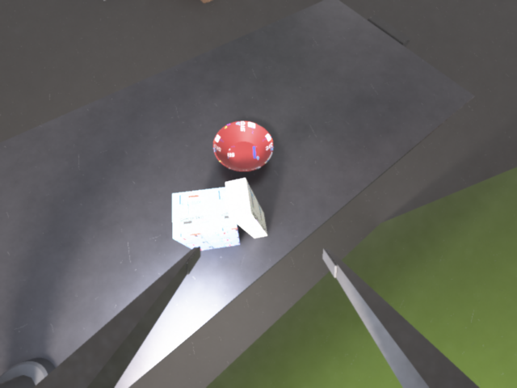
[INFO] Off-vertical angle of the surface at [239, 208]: 78°
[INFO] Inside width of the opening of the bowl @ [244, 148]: 0.14m
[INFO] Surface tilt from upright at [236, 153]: 90°
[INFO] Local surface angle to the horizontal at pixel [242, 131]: 55°
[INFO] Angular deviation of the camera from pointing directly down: 22°
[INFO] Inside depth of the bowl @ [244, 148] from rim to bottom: 0.04m
